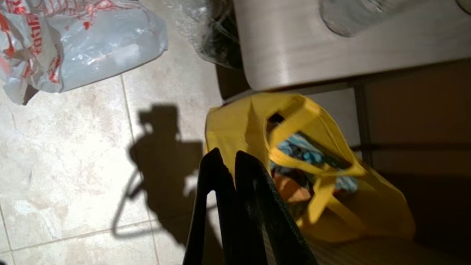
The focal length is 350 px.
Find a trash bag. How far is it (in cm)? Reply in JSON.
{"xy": [66, 33], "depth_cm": 67.0}
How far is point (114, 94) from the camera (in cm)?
77.2
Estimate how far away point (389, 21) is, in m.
0.441
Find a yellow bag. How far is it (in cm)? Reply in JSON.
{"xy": [372, 215], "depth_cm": 60.7}
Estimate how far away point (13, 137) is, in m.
0.739
